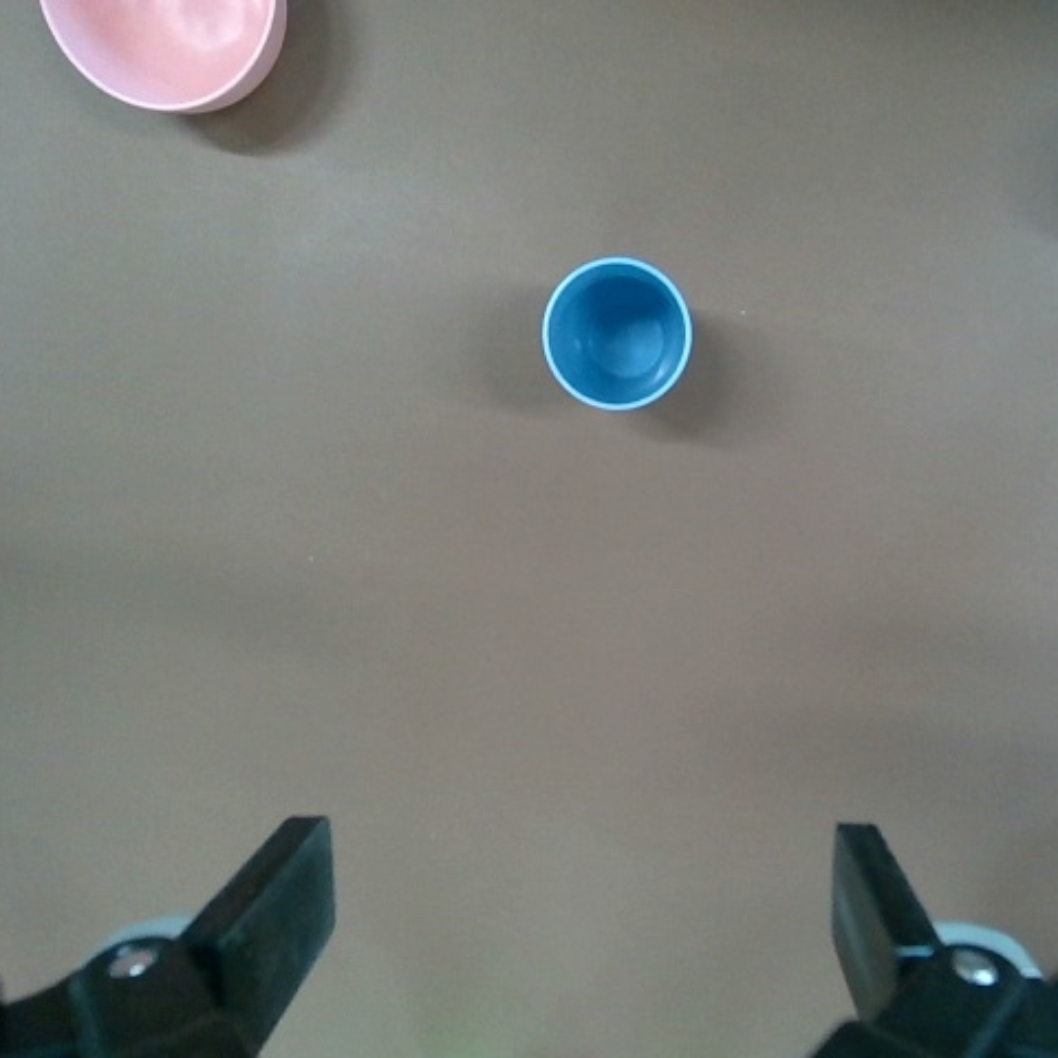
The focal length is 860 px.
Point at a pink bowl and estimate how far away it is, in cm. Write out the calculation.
Pixel: (188, 56)
Opposite edges: (67, 56), (276, 56)
Apparent size = 276 - 67 = 209 px
True size ≈ 11.5 cm
Depth = focal length · true size / apparent size = 860 · 11.5 / 209 = 47.3 cm
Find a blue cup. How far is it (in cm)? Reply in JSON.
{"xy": [620, 331], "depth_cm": 54.9}
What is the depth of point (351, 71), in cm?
52.8
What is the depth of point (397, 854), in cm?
63.3
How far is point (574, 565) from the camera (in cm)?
58.4
